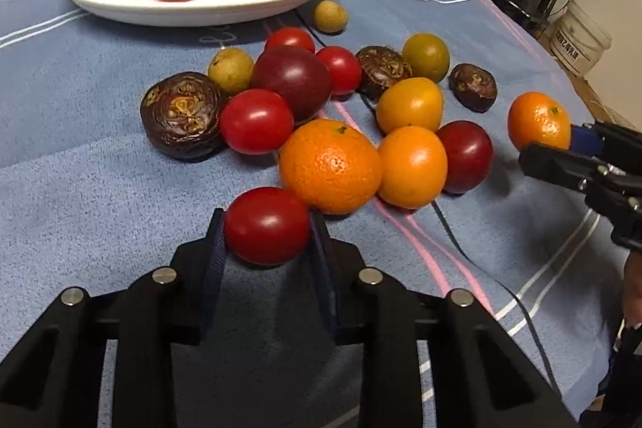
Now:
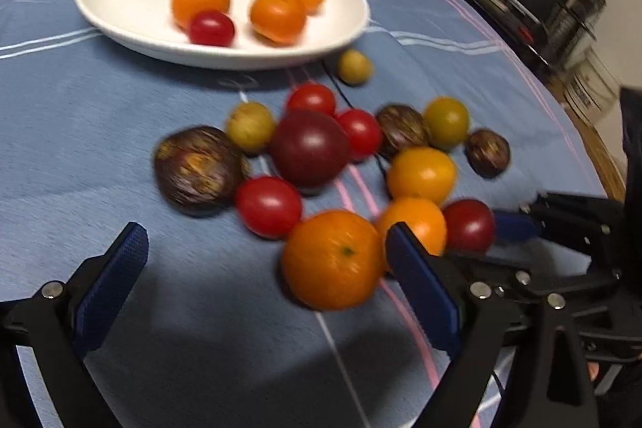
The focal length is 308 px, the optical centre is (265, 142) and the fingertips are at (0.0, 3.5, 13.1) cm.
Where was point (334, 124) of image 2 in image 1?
[314, 58]
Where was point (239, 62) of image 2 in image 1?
[217, 14]
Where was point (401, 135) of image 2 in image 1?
[383, 73]
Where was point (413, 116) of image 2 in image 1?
[392, 55]
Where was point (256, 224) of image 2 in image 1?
[247, 143]
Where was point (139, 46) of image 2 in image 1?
[120, 13]
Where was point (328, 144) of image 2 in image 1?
[310, 73]
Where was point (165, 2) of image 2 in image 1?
out of view
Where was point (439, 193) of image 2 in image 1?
[430, 120]
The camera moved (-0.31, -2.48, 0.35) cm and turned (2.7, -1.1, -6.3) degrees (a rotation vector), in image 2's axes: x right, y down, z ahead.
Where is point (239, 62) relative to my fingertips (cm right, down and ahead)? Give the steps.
Match in image 1: (217, 14)
Lens distortion: too large to triangulate
Estimated depth ≈ 17.2 cm
Right of the camera = (x - centre x) · depth / focal length = (239 - 265) · 17.2 / 308 = -1.5 cm
Down from the camera = (y - centre y) · depth / focal length = (62 - 142) · 17.2 / 308 = -4.5 cm
From the fingertips = (right, down, depth) - fingertips = (-1.5, -4.5, 17.2) - (0.0, 3.5, 13.1) = (-1.5, -8.0, 4.1) cm
Would closing now pinch that exact spot? no
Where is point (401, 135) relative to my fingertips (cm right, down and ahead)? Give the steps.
Match in image 1: (383, 73)
Lens distortion: too large to triangulate
Estimated depth ≈ 17.5 cm
Right of the camera ≈ 8.3 cm
Down from the camera ≈ -0.5 cm
From the fingertips = (right, down, depth) - fingertips = (8.3, -0.5, 17.5) - (0.0, 3.5, 13.1) = (8.3, -4.0, 4.4) cm
Would closing now pinch that exact spot? no
